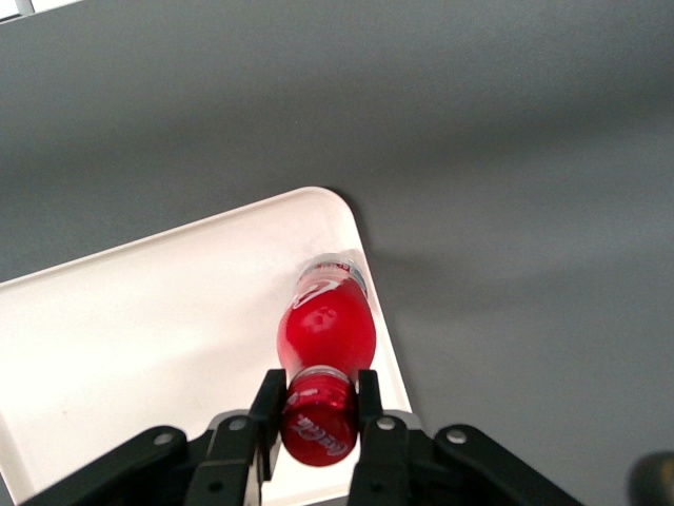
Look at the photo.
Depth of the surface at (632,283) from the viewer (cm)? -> 33.0 centimetres
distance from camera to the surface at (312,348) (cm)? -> 16.8 centimetres
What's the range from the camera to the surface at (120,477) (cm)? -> 8.9 centimetres
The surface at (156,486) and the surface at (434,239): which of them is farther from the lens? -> the surface at (434,239)
